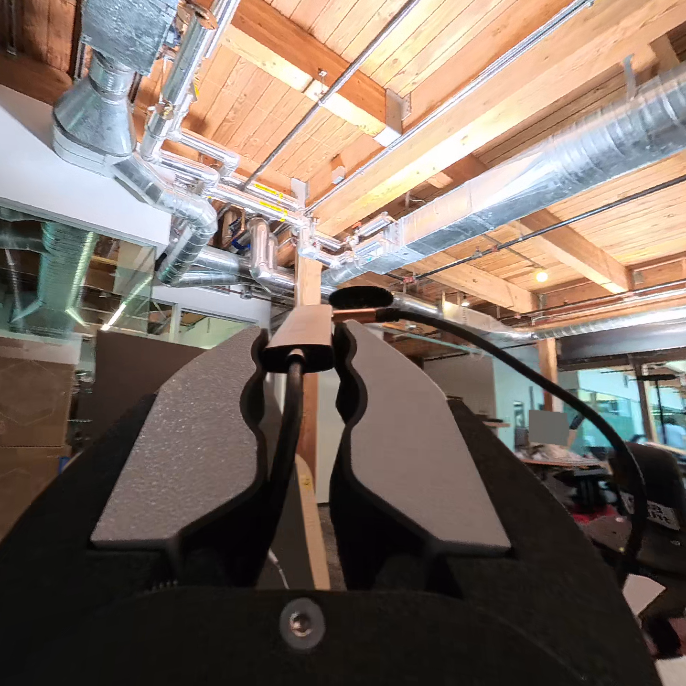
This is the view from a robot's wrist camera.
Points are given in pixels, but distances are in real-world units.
Pixel 231,357 lies at a distance from pixel 41,80 of about 355 cm.
Pixel 168,161 lies at a distance from pixel 458,76 of about 194 cm.
Pixel 442,611 lies at a distance from pixel 474,58 of about 311 cm.
Of pixel 41,80 and pixel 231,357, the more distant from the viewpoint is pixel 41,80.
Pixel 614,117 appears at a camera distance of 220 cm.
